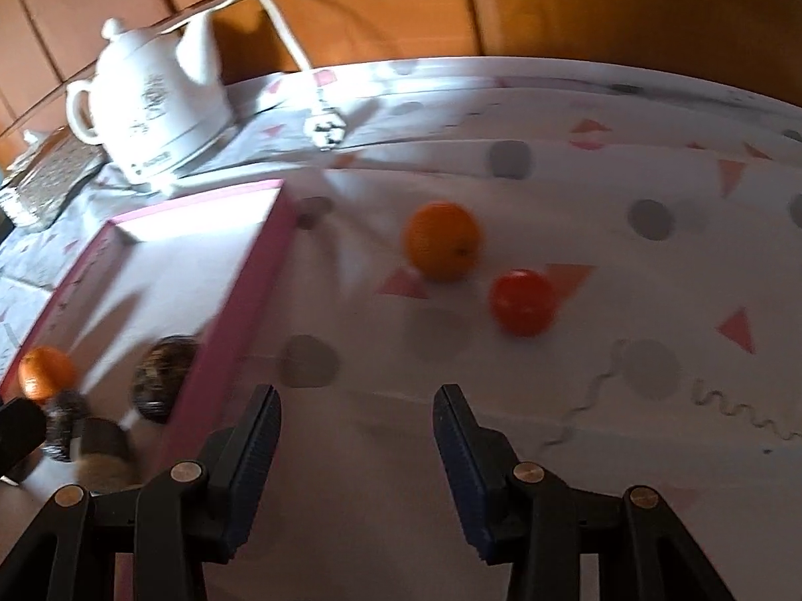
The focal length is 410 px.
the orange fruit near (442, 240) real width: 39mm
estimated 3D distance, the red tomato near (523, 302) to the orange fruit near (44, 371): 276mm
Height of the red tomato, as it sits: 19mm
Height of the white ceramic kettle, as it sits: 146mm
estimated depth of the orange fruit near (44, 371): 200mm
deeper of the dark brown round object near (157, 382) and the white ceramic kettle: the white ceramic kettle
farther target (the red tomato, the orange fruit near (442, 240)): the orange fruit
